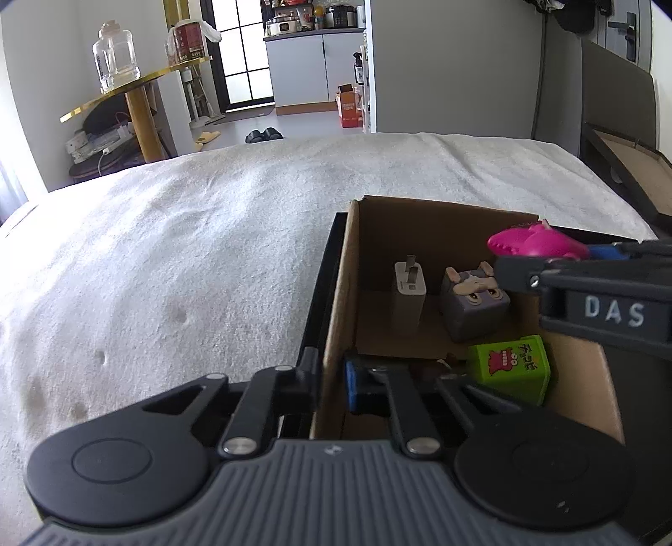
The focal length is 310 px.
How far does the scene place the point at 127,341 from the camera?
24.7 centimetres

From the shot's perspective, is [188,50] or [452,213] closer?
[452,213]

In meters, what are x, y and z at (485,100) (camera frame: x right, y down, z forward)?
(0.750, -0.860, 1.193)

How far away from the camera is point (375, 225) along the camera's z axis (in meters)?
0.213

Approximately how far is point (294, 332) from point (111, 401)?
0.576 feet

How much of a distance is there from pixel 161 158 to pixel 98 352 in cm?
84.9

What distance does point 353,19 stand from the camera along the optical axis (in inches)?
73.56

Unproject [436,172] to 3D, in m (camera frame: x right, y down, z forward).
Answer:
(0.167, -0.167, 0.452)

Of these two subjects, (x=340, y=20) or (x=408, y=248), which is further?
(x=340, y=20)

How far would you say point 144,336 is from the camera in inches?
9.81

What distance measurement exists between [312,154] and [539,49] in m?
1.413

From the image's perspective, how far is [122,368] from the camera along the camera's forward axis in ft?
0.742

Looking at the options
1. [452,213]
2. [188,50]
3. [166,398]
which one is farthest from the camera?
[188,50]

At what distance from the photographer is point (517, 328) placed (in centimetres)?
21.3

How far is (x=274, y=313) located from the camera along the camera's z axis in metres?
0.258

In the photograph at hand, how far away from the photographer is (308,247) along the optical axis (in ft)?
1.063

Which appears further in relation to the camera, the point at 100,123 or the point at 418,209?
the point at 100,123

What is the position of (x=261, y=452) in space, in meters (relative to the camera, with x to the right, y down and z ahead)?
(-0.015, 0.037, 0.058)

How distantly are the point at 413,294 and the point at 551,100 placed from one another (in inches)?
61.93

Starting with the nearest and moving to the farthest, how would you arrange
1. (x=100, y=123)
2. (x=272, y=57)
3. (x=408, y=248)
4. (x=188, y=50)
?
(x=408, y=248)
(x=188, y=50)
(x=100, y=123)
(x=272, y=57)

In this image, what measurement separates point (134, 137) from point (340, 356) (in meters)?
1.440

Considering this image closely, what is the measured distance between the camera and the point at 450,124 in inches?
51.62

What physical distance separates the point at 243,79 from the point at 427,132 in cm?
208.4
